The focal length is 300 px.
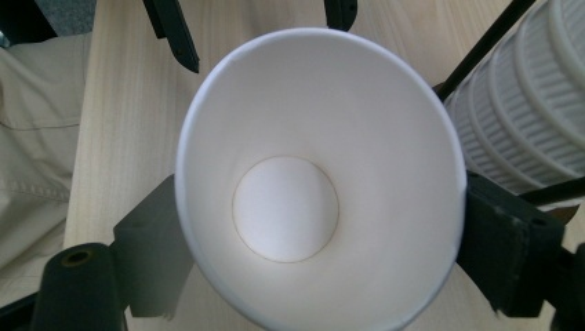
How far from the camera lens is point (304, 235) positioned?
143mm

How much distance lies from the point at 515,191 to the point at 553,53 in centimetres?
6.1

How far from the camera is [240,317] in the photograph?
0.158m

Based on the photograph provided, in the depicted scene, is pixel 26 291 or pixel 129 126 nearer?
pixel 129 126

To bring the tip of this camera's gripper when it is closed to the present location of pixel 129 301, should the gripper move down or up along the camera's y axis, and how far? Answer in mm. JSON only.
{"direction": "down", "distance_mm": 24}

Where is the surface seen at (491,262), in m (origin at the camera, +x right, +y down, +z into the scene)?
(0.047, 0.023, 0.070)

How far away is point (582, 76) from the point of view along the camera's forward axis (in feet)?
0.286

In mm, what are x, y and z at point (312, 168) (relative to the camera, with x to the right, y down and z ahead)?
(10, 2, 152)

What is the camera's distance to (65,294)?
0.171ft

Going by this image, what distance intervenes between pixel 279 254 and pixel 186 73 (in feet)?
0.459

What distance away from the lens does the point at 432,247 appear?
0.258 feet

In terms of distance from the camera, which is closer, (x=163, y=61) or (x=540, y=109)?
(x=540, y=109)

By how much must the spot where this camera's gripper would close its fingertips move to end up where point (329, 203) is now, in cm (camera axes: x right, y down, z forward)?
(0.9, 1.2, 3.5)

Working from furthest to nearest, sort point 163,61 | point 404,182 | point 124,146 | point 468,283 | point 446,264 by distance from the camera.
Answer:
point 163,61
point 124,146
point 468,283
point 404,182
point 446,264

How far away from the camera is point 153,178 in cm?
18.0

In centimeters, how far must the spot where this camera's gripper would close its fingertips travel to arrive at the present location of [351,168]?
2.1

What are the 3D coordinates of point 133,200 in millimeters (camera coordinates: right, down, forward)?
(-93, 21, 175)

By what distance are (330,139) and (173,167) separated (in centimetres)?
10.7

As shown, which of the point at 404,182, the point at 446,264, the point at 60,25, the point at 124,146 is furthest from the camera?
the point at 60,25

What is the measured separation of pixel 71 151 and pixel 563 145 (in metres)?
0.334

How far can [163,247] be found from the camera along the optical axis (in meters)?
0.068

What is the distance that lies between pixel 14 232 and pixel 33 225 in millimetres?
12

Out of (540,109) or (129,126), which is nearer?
(540,109)

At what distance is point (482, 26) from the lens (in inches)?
8.89

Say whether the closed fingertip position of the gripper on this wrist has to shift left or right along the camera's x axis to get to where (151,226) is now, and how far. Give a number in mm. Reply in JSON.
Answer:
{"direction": "left", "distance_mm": 39}

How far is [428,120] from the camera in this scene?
0.269ft

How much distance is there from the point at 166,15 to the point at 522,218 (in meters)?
0.142
